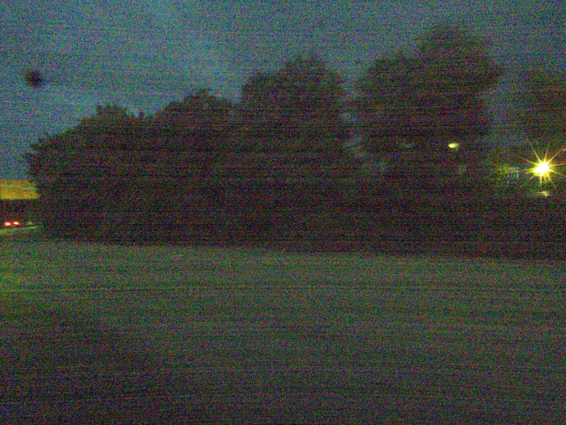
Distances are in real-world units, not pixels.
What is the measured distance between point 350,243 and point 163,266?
10481mm

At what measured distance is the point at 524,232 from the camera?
15.6 meters

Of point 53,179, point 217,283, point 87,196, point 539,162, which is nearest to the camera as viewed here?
point 217,283

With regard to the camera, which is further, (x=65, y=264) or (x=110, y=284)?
(x=65, y=264)

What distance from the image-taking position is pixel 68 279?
943 centimetres

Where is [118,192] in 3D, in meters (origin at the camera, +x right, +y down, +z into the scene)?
(-13.64, -1.60, 29.44)

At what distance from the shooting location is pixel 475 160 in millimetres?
20262

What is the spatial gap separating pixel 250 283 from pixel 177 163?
21300 millimetres

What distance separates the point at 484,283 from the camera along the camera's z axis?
26.8 ft

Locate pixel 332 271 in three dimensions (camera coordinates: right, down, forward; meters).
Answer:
(1.43, 1.64, 9.95)

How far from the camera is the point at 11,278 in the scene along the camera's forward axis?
9796 mm

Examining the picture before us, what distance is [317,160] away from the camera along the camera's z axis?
1927 cm

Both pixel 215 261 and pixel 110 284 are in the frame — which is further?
pixel 215 261

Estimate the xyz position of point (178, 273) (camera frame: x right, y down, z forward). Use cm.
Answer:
(-278, 158, 938)

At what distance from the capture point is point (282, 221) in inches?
878

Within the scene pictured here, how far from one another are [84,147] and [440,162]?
31671mm

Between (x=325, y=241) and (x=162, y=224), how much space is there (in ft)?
42.9

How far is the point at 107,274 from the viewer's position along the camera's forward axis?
1023cm

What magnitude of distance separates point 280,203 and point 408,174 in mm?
9881

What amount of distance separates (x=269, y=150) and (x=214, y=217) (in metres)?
7.56

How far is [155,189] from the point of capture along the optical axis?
26893 millimetres

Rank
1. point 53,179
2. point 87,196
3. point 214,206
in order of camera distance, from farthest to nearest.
point 53,179 → point 87,196 → point 214,206
